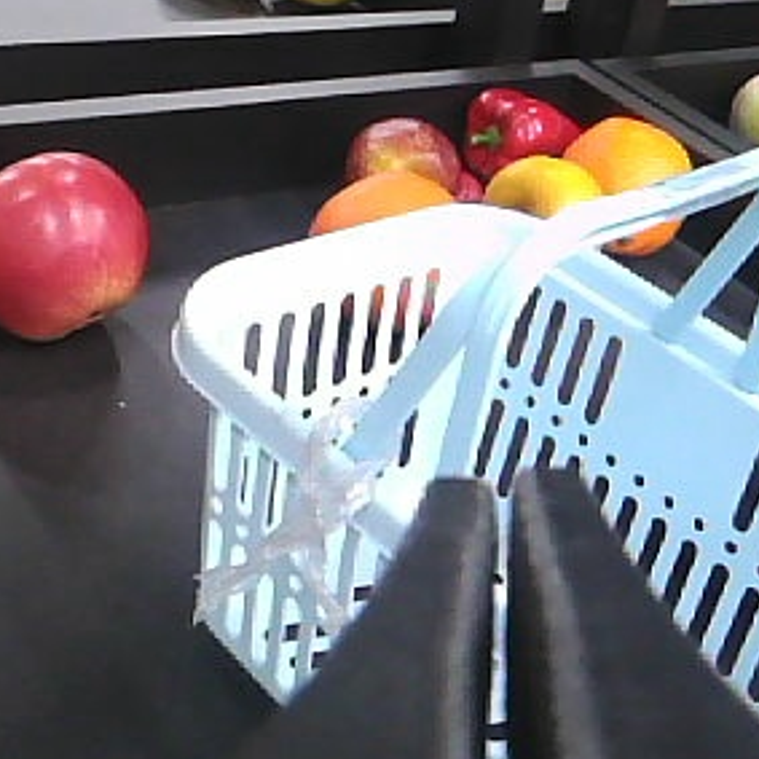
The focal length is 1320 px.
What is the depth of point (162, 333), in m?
0.729
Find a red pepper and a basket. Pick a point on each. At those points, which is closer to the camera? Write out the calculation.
Red pepper: pixel (510, 124), depth ~ 94.2 cm
Basket: pixel (478, 341), depth ~ 38.0 cm
Comparison: 38.0 < 94.2
Answer: basket
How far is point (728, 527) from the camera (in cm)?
54.8
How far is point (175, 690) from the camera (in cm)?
52.0
